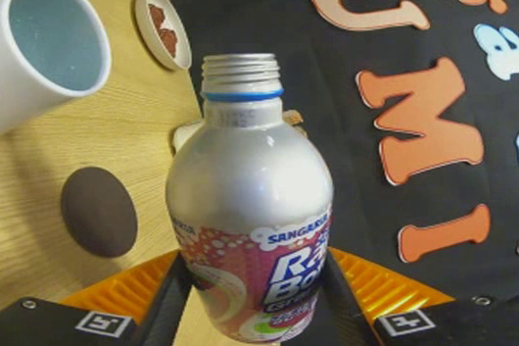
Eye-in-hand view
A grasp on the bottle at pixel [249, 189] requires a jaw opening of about 2.3 inches.
